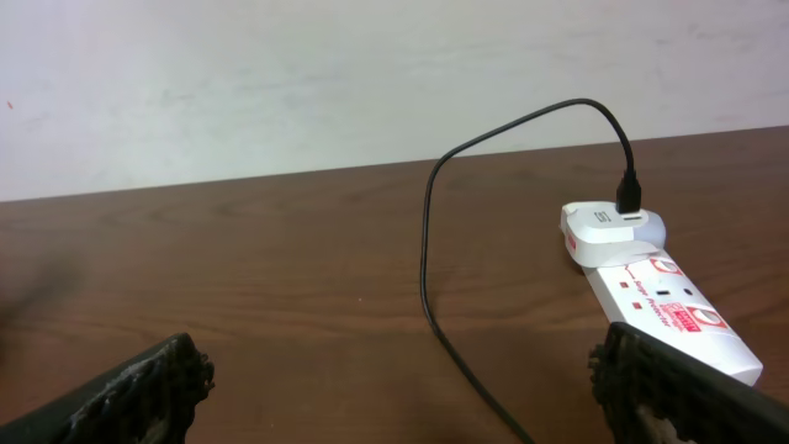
Prompt: What is the projected distance from the fingertips to the white adapter at (x=610, y=232) along the approach direction?
Response: 20.6 centimetres from the fingertips.

Prompt: How far left/right must the TCP travel to sit in line with the white adapter at (x=610, y=232)?
Response: Just about 16.9 centimetres to the right.

Prompt: my fingertips and the socket at (x=660, y=310): how far apart?
Response: Looks like 26.0 centimetres.

